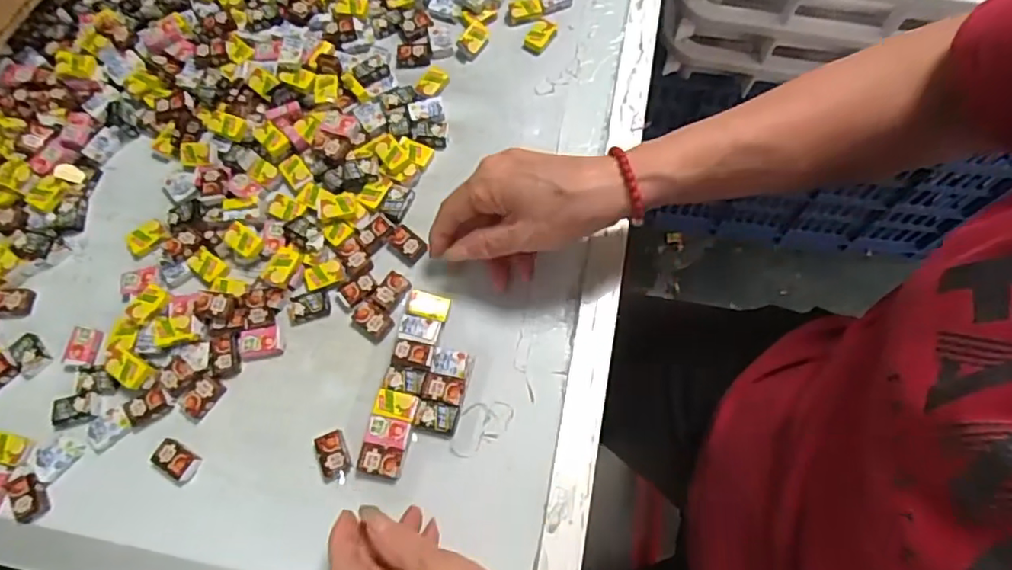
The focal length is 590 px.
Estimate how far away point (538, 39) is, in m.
0.463
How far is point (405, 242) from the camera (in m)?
0.404
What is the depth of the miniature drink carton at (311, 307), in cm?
39.3
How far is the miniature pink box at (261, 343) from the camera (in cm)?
38.8
